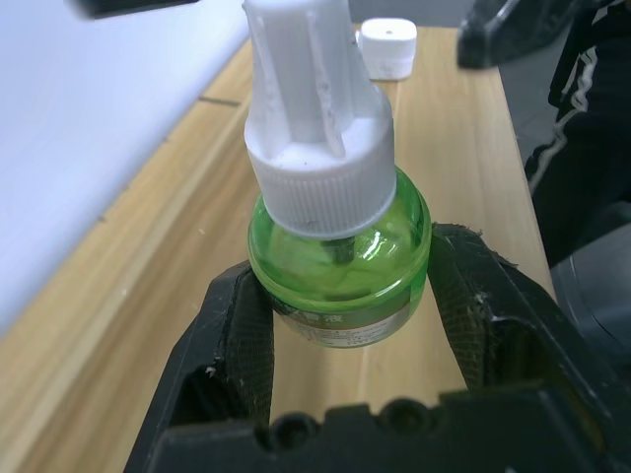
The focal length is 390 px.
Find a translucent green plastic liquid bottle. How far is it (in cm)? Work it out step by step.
Position in the image: (329, 295)
Edges: (261, 280), (429, 248)
Span in pixels = √((429 − 261)² + (280 − 248)²) = 171 px
Actual span ≈ 3.7 cm
Distance from the camera = focal length × actual span / span in pixels = 390 × 3.7 / 171 = 8.4 cm
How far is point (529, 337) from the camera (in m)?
0.06
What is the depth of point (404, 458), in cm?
5.0
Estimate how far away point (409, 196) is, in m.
0.09
